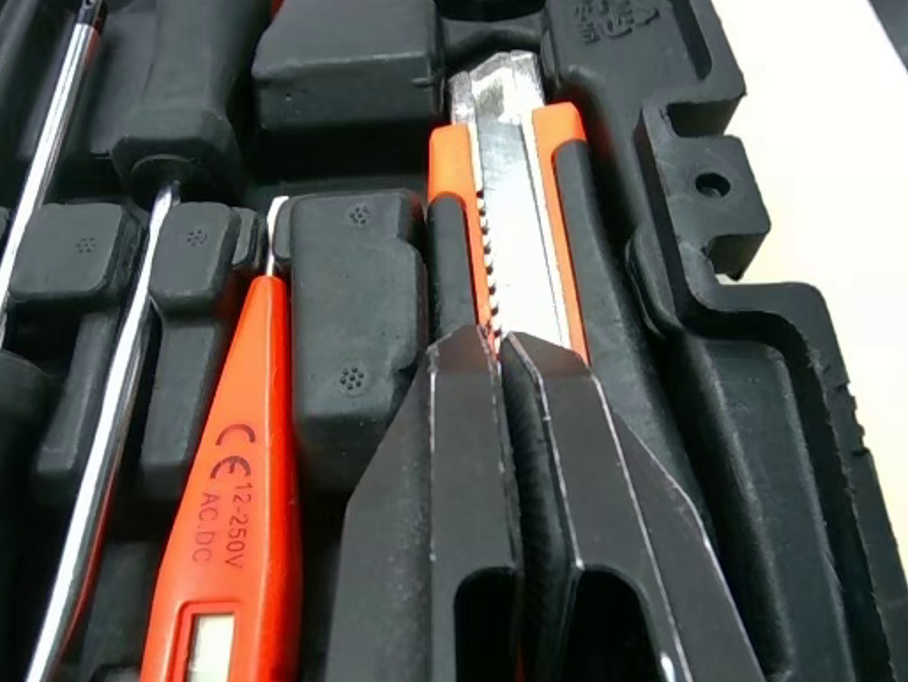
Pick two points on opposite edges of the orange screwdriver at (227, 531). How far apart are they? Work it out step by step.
Physical size ≈ 1.6 cm
Opposite edges: (176, 523), (300, 544)
Size in pixels = √((300 − 176)² + (544 − 523)²) = 126 px
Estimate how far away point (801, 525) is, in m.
0.08
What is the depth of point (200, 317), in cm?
10.7
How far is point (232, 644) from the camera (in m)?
0.08
